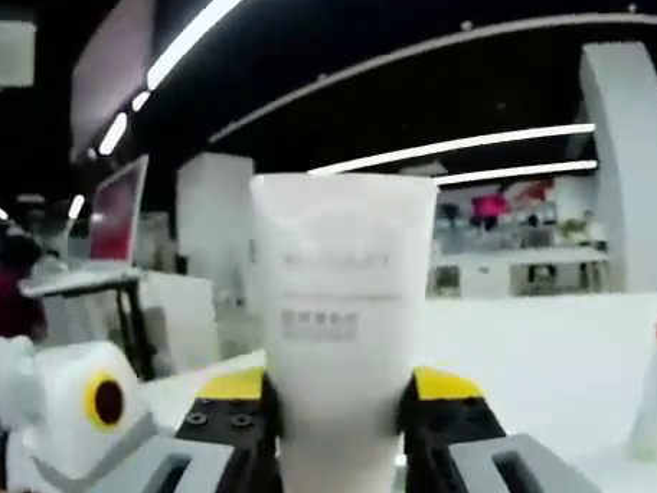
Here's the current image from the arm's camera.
> Next, the distance between the spot at (180, 304) and the spot at (396, 13).
a) 1.53 metres
b) 2.77 metres
b
> Tell me if the spot at (496, 107) is beyond 7 metres from the camera.
a) No
b) Yes
a
> For the spot at (396, 13) and the spot at (441, 355), whose distance to the camera is larger?
a) the spot at (396, 13)
b) the spot at (441, 355)
a
